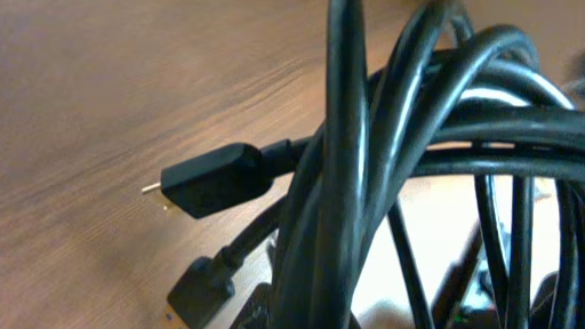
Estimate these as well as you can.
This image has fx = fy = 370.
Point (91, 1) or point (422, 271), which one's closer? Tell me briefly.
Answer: Should be point (91, 1).
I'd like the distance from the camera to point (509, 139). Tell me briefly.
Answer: 8.0 cm from the camera.
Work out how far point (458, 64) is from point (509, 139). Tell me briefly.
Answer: About 2.3 cm apart.
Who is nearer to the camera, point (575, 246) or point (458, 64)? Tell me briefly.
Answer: Point (458, 64), by the look of it.
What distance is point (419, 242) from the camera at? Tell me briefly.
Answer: Looks like 45.5 cm.
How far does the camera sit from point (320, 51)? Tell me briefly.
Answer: Somewhere near 48.8 cm.
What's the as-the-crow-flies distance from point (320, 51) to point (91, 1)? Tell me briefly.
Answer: About 26.2 cm apart.
